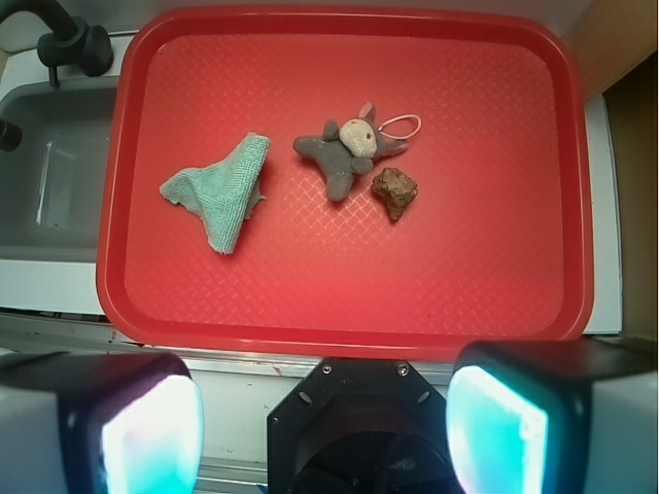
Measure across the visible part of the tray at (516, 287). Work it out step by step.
True size ≈ 41.3 cm
Opposite edges: (108, 173), (589, 191)
Size in the image = sqrt((589 - 108)^2 + (191 - 173)^2) = 481 px
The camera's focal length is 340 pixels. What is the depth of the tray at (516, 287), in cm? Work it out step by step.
Distance = focal length * true size / size in the image = 340 * 41.3 / 481 = 29.2 cm
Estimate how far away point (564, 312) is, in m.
0.273
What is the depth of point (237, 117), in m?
0.300
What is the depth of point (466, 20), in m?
0.292
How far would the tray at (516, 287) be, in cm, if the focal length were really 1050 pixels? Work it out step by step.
Distance = focal length * true size / size in the image = 1050 * 41.3 / 481 = 90.2 cm
